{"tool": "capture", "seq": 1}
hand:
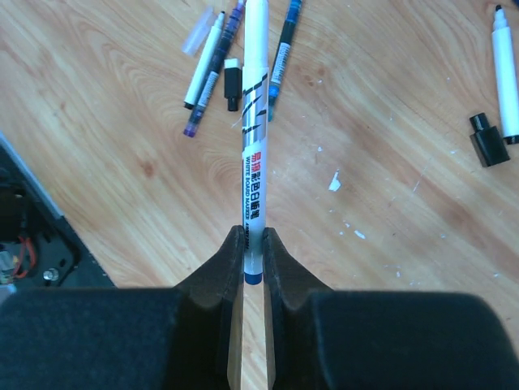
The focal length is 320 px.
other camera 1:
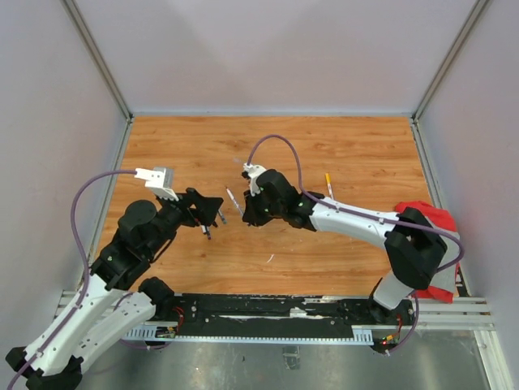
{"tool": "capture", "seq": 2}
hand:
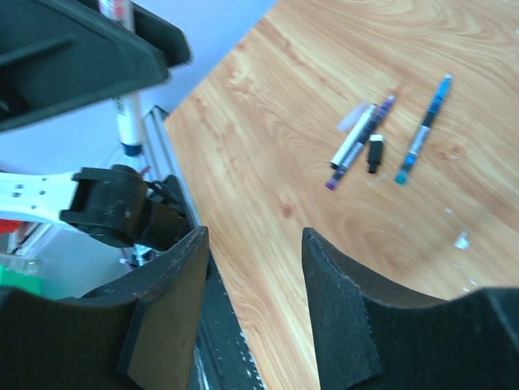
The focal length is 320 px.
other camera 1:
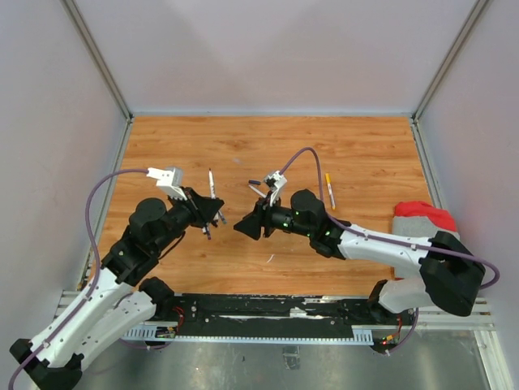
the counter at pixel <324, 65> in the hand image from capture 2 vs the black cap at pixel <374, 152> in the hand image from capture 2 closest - The black cap.
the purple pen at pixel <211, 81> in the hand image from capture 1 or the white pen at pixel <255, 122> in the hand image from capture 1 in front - The white pen.
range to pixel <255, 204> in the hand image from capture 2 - 39.8 centimetres.
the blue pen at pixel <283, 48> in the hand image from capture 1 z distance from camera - 23.9 centimetres.
